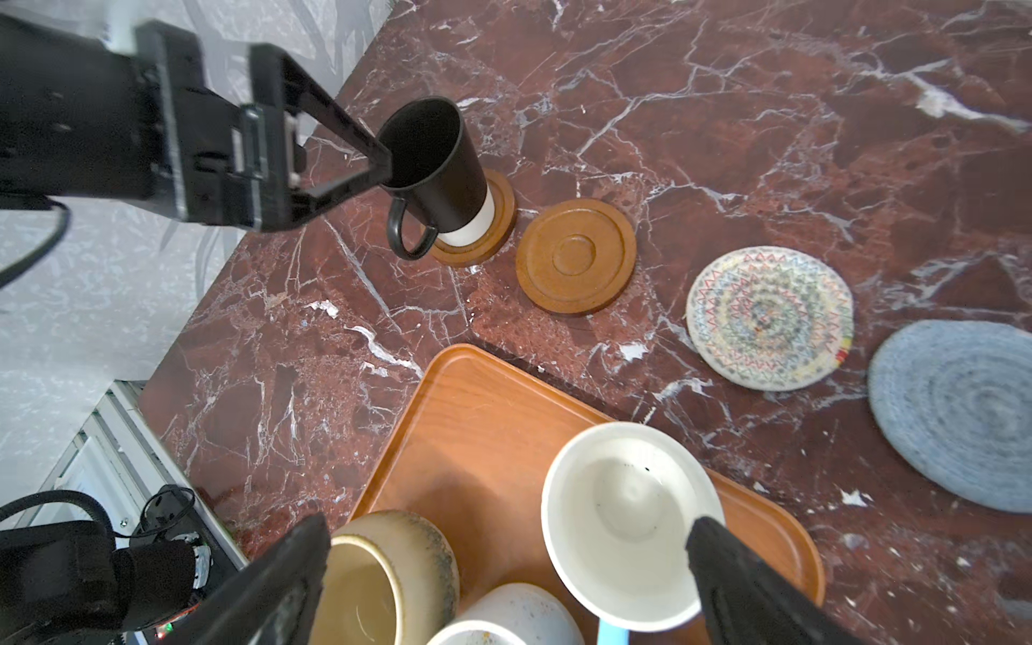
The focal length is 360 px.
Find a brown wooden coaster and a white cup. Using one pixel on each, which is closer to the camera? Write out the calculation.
Brown wooden coaster: at (578, 245), depth ≈ 33.8 cm
White cup: at (629, 493), depth ≈ 26.1 cm
Depths: 26.1 < 33.8
Answer: white cup
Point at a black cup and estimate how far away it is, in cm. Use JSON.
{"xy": [438, 184], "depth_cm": 29.1}
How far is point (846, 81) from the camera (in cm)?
31.1
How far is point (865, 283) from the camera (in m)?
0.262
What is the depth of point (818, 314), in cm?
26.0
